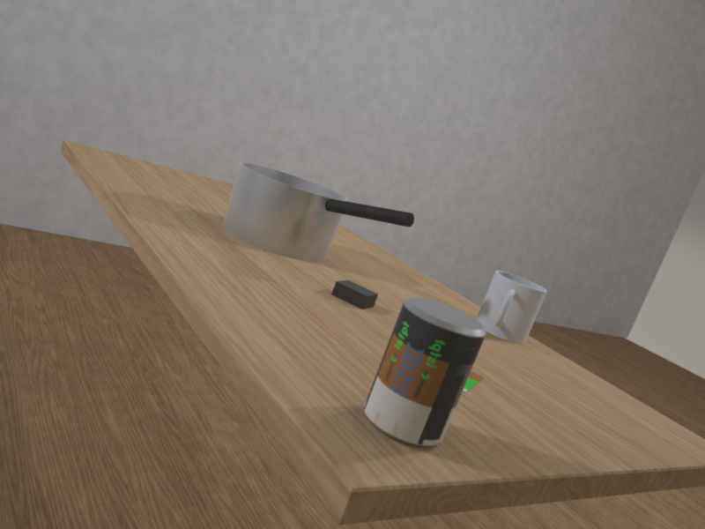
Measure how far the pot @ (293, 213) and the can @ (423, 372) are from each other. 56.7 centimetres
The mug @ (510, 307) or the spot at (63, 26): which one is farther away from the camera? The spot at (63, 26)
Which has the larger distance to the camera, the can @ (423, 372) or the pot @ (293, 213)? The pot
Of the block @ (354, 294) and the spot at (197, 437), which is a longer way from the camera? The spot at (197, 437)
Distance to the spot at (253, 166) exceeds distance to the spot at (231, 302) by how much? 43.3 centimetres
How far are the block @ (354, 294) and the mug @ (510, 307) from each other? 27.6 centimetres
